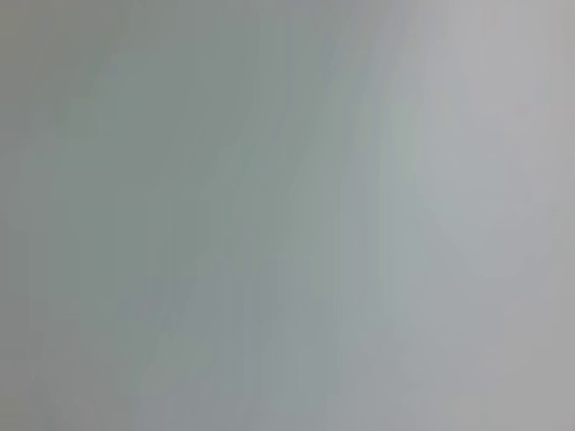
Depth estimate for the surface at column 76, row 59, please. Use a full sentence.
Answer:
From the lens, the surface at column 76, row 59 is about 450 millimetres away.
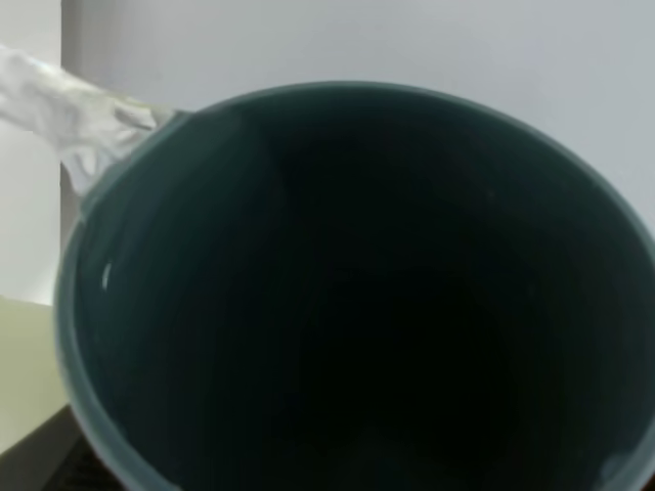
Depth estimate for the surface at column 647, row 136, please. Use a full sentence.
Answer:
From the lens, the surface at column 647, row 136 is about 332 millimetres away.
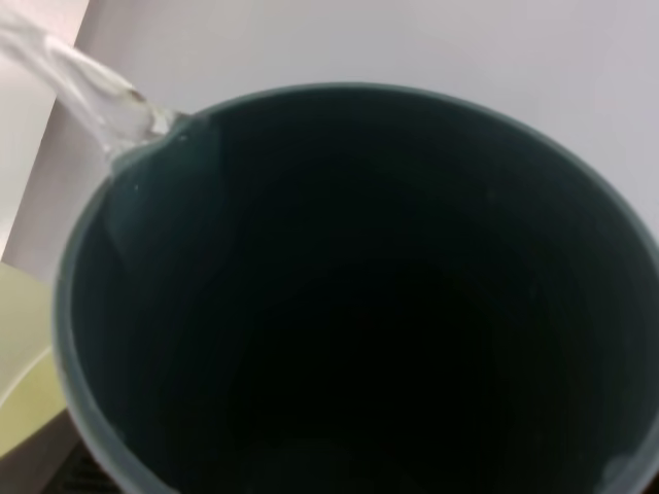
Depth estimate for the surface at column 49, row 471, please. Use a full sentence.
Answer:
From the lens, the surface at column 49, row 471 is about 87 millimetres away.
